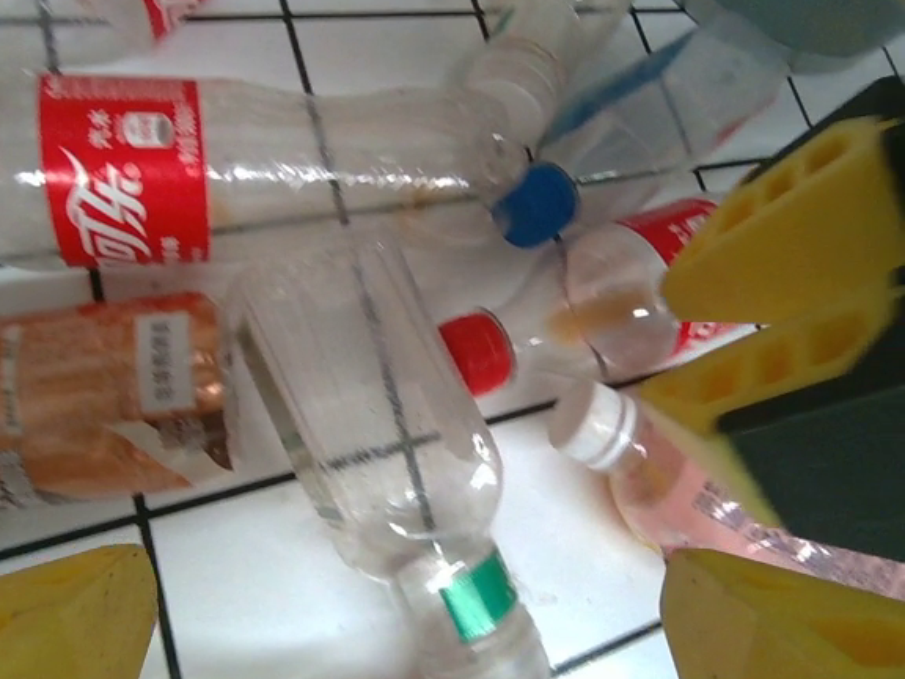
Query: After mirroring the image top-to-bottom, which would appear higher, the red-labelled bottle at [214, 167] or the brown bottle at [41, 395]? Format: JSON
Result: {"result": "the brown bottle"}
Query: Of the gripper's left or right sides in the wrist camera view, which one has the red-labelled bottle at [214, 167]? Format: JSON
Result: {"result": "left"}
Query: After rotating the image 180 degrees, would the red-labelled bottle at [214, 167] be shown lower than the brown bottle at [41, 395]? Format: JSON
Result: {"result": "yes"}
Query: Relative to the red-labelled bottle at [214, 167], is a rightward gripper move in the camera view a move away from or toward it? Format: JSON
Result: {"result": "away from"}
